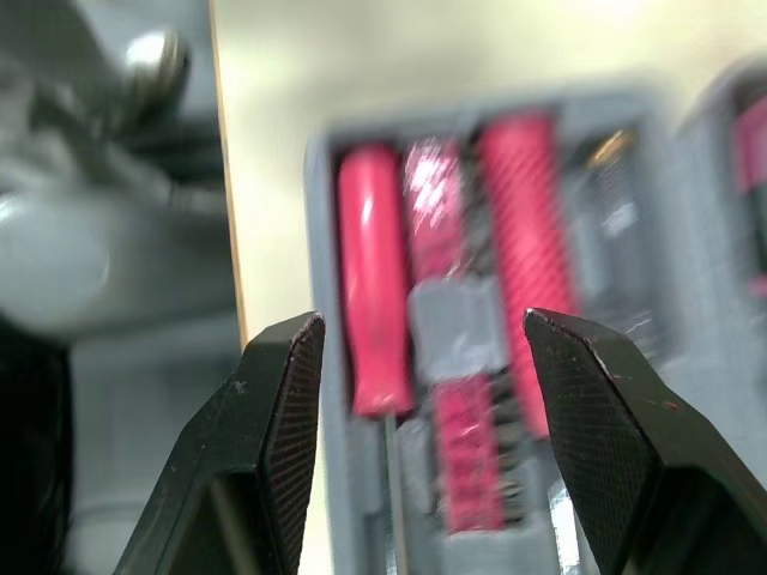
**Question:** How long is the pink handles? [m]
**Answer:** around 0.092 m

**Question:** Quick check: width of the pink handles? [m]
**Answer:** around 0.023 m

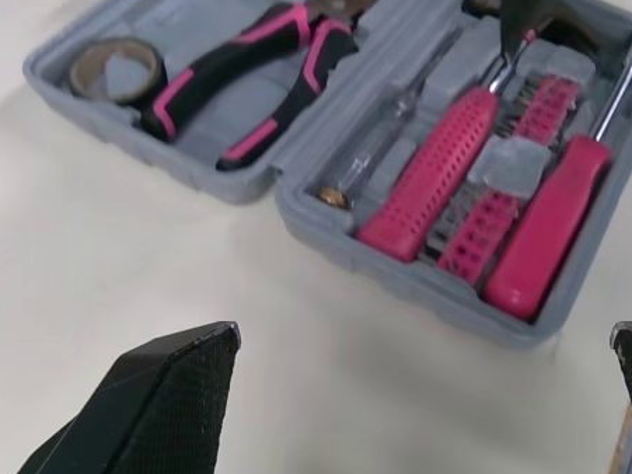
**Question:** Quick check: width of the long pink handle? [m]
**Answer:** around 0.021 m

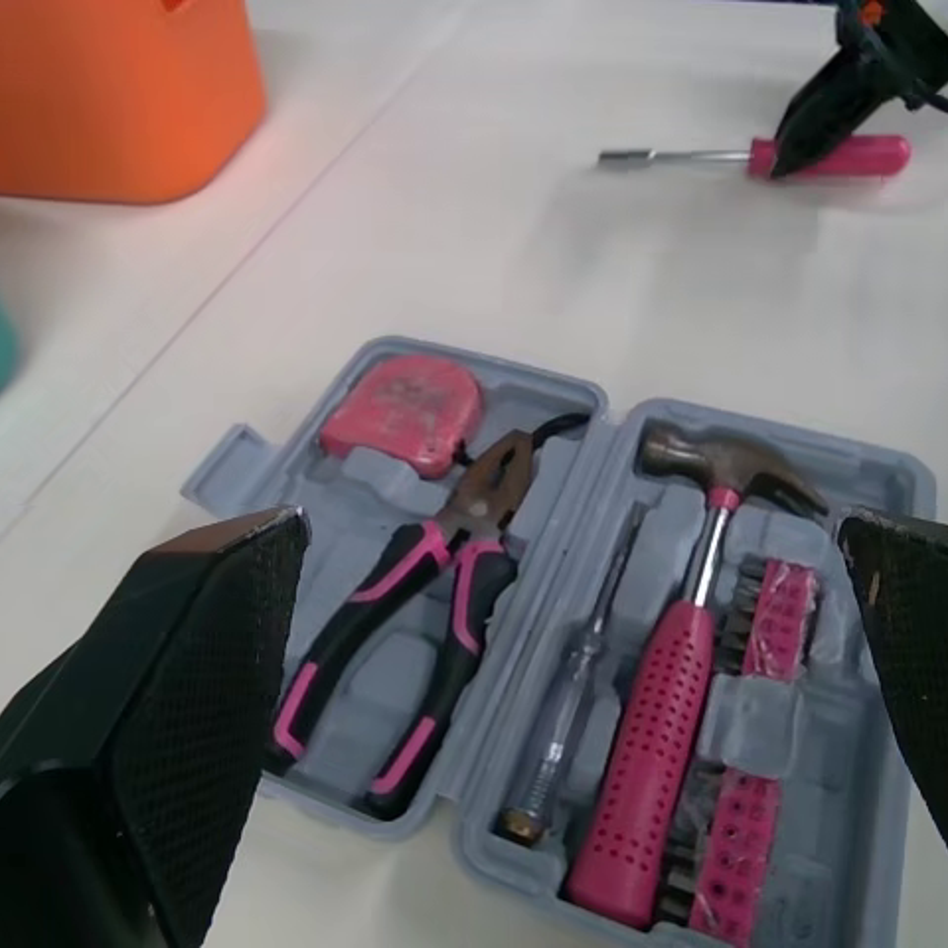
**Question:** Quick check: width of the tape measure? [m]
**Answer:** around 0.059 m

